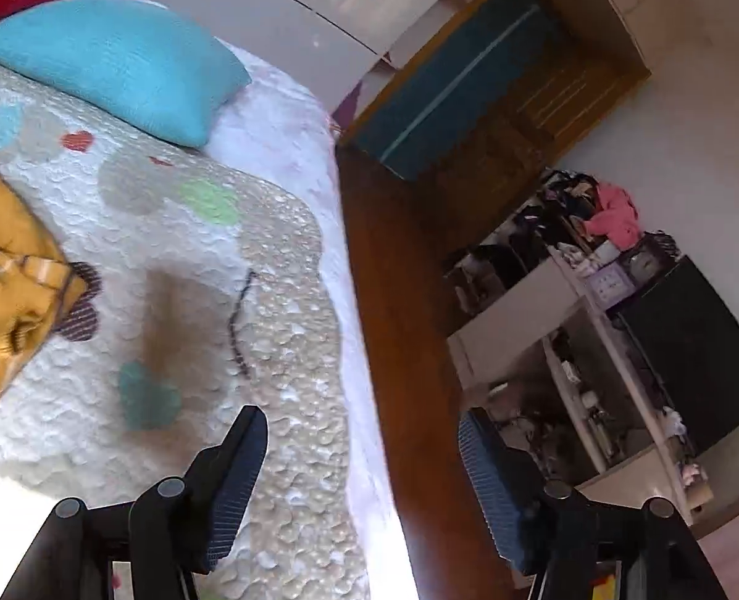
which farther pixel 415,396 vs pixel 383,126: pixel 383,126
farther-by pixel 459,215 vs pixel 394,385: 3.9 feet
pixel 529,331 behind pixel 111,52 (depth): 3.6 feet
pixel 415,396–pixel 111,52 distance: 4.5 feet
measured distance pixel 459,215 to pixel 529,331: 4.4 feet
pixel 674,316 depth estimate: 3.8 feet
